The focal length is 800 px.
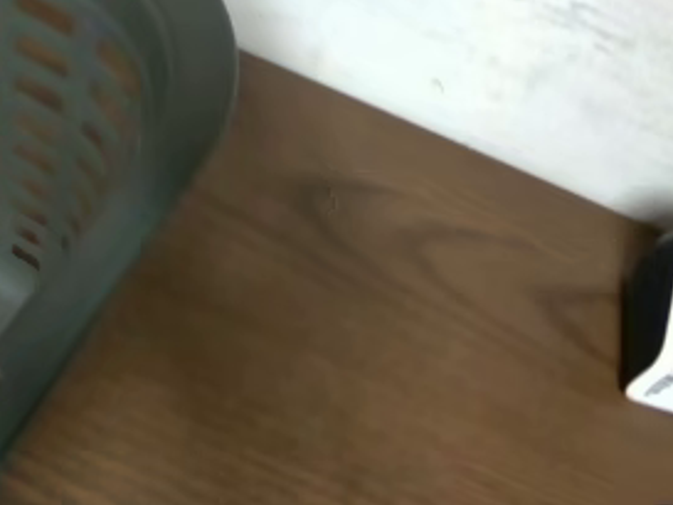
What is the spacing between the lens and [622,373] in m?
0.576

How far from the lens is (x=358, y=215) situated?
0.571m

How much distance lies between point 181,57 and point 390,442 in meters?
0.313

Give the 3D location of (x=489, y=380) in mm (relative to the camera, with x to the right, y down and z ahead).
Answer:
(102, 87, 544)

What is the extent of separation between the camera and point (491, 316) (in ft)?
1.861

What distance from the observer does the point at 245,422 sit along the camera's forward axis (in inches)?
18.92

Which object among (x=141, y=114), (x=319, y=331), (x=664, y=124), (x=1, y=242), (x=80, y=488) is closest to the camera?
(x=141, y=114)

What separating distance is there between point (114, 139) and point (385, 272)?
0.268 metres

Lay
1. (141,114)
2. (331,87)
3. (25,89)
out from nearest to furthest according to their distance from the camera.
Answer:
(141,114), (25,89), (331,87)

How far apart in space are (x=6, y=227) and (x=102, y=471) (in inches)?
5.95

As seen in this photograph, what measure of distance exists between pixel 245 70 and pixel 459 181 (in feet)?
0.595

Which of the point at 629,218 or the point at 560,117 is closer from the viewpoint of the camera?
the point at 560,117

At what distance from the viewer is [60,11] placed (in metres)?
0.292

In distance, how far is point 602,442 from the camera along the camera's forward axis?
1.805ft

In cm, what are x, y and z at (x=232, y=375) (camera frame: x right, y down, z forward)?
(-6.4, 7.6, 49.1)

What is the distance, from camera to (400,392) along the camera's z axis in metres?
0.521

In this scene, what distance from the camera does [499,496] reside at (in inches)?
20.07

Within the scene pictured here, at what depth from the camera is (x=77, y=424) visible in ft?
1.476

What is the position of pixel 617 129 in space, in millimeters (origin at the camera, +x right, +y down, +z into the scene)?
(199, -87, 579)

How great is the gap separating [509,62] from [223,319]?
0.260 metres

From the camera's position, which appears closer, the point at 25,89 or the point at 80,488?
the point at 25,89

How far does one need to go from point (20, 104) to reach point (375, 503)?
0.303m

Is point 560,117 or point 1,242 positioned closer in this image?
point 1,242
